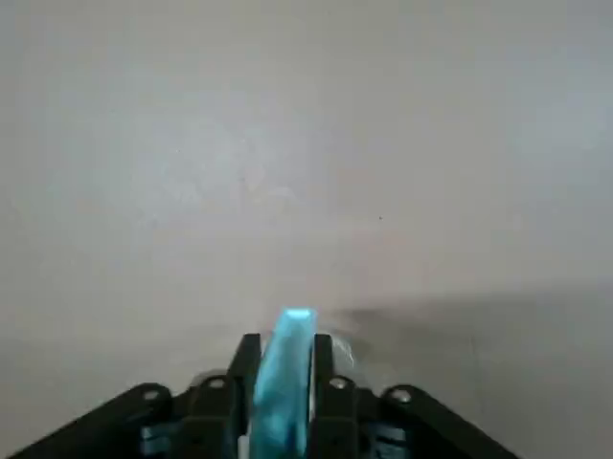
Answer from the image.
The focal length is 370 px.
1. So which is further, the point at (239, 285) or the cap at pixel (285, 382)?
The point at (239, 285).
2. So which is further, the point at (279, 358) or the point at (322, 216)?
The point at (322, 216).
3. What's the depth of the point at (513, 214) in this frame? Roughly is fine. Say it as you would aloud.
Twenty-eight centimetres.
